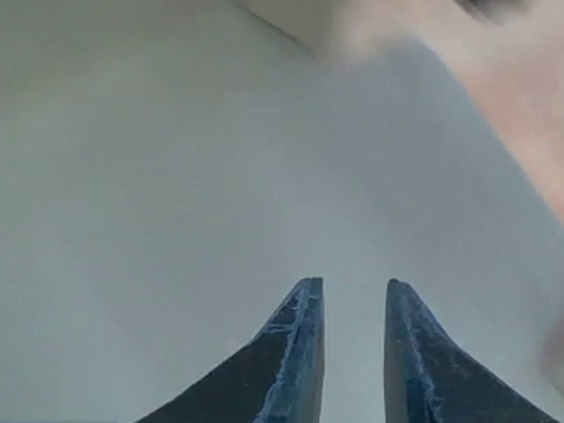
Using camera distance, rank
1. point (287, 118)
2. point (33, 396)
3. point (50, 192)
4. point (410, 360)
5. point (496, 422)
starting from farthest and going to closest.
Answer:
point (287, 118) → point (50, 192) → point (33, 396) → point (410, 360) → point (496, 422)

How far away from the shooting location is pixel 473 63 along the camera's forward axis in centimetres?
40.2

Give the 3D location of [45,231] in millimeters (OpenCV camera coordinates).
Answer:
(-100, 9, 325)

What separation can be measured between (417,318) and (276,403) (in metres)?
0.04

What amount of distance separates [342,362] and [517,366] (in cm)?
8.9

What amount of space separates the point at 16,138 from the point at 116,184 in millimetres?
47

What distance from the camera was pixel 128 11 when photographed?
346 millimetres

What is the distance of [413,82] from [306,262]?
0.12 meters

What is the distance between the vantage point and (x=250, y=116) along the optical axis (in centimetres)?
36.3

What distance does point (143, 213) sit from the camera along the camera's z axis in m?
0.34

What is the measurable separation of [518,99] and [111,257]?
23.4 cm

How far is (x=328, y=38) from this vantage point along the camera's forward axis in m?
0.37

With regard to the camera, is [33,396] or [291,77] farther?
[291,77]

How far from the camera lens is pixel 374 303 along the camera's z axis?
1.131ft

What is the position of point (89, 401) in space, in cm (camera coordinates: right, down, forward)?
(-7.7, 7.7, 30.7)

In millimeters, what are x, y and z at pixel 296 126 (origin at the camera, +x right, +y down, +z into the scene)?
(8, -42, 367)

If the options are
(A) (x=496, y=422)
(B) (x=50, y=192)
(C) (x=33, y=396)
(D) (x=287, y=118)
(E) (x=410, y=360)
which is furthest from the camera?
(D) (x=287, y=118)

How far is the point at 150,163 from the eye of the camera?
0.34 m

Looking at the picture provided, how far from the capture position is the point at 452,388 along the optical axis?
0.294 feet

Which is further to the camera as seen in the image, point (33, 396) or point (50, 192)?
point (50, 192)

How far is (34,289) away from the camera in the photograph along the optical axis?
0.32m

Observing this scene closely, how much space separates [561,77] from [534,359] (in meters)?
0.17

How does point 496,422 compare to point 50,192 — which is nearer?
point 496,422
